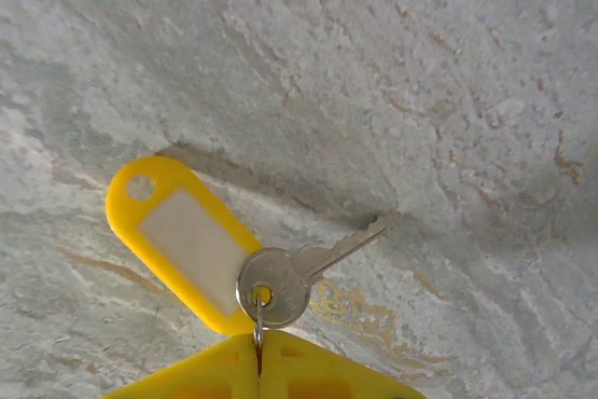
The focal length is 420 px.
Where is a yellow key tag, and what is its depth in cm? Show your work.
Location: (180, 230)
Endpoints: (159, 277), (227, 209)
Size in the image = sqrt((227 - 159)^2 + (277 - 209)^2) = 96 px
Physical size ≈ 2.3 cm
Depth = focal length * physical size / size in the image = 420 * 2.3 / 96 = 10.1 cm
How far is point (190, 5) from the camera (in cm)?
8.9
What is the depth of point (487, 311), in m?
0.120
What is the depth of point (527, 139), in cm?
10.4
